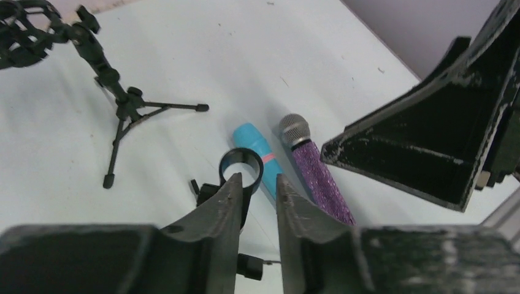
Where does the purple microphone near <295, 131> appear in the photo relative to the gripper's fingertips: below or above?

Above.

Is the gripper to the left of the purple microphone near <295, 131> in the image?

Yes.

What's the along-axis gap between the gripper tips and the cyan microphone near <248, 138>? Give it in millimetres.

187

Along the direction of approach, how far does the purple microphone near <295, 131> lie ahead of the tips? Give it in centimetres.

19.9

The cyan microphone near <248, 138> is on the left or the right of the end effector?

left

